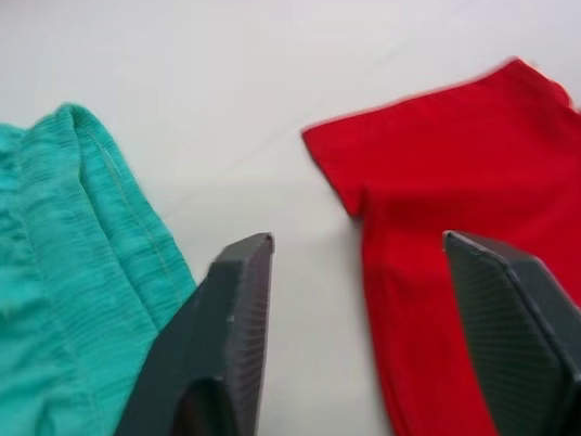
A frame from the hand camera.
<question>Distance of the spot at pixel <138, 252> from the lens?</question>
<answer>about 14.8 cm</answer>
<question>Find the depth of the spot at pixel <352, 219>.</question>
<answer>about 15.7 cm</answer>
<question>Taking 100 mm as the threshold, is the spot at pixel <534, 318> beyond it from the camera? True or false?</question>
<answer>false</answer>
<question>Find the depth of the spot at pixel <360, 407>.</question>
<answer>about 11.5 cm</answer>
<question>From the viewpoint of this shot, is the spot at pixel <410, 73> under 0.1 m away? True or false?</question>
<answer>false</answer>
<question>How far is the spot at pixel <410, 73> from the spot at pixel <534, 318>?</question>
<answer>about 16.6 cm</answer>
